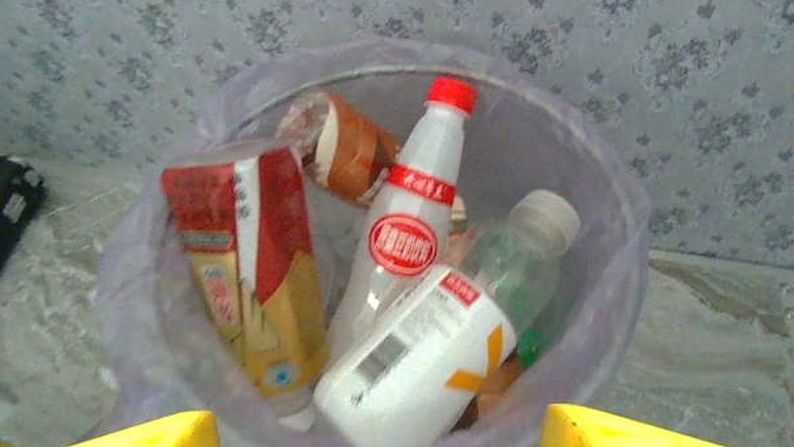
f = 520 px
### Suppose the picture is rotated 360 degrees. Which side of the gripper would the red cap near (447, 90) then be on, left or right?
Right

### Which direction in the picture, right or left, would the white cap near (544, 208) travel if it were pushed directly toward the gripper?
Left

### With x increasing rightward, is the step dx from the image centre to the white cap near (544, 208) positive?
Yes

